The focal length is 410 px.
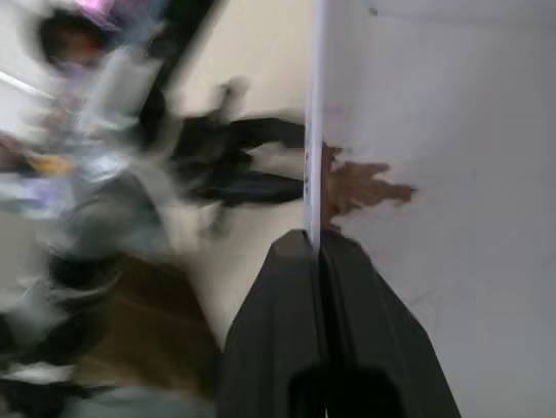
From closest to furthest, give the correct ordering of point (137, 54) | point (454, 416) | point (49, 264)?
point (454, 416)
point (137, 54)
point (49, 264)

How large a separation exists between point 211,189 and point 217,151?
2.7 centimetres

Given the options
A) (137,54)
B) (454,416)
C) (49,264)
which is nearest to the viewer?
(454,416)

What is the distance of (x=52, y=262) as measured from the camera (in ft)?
1.043

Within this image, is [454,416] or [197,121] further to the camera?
[197,121]

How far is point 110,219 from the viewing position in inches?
11.86

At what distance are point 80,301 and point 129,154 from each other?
0.584ft

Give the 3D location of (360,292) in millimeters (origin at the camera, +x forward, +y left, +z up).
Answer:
(68, -14, -14)

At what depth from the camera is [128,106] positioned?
213 millimetres

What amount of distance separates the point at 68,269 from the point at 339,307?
1.030 feet

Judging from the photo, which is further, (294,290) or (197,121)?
(197,121)

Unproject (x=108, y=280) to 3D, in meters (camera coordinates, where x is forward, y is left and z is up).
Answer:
(0.356, 0.150, -0.064)

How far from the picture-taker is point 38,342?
13.85 inches

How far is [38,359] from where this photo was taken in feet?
1.166

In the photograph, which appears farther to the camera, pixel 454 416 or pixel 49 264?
pixel 49 264

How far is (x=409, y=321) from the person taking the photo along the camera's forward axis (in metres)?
0.067

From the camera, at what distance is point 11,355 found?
33.3cm

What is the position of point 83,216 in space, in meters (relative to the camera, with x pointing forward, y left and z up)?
(0.296, 0.144, -0.005)

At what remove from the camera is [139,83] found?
21.5 cm

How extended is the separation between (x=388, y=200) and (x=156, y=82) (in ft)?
0.526

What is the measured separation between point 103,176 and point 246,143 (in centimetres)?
11.1

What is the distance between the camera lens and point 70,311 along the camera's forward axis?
35.0cm
